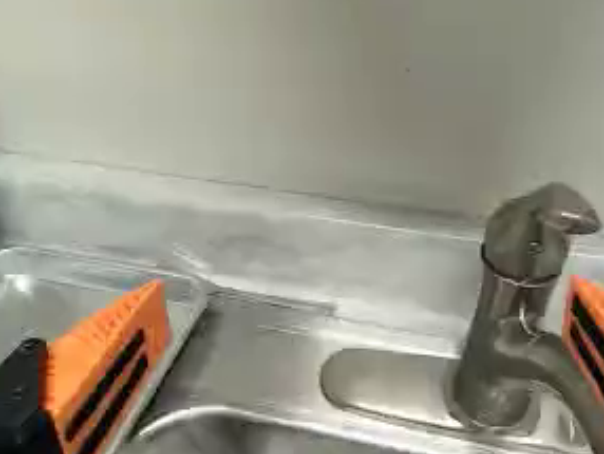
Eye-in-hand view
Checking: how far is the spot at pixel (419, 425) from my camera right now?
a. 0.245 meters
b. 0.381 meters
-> b. 0.381 meters
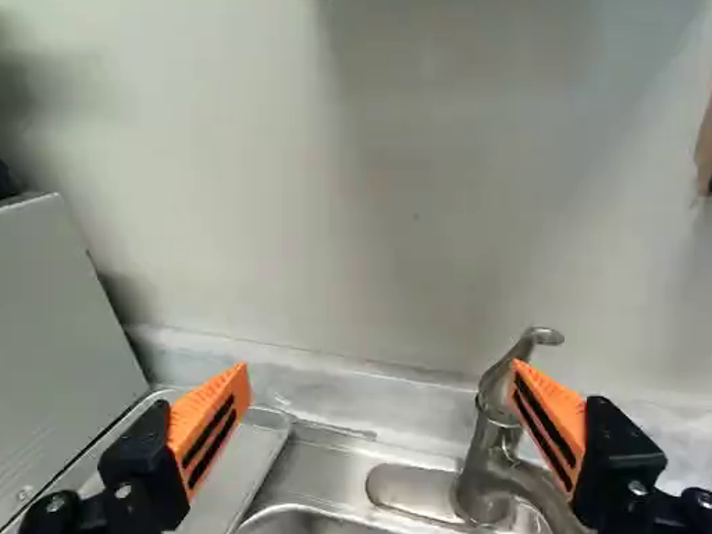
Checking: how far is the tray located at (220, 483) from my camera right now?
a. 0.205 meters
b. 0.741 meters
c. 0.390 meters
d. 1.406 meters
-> c. 0.390 meters
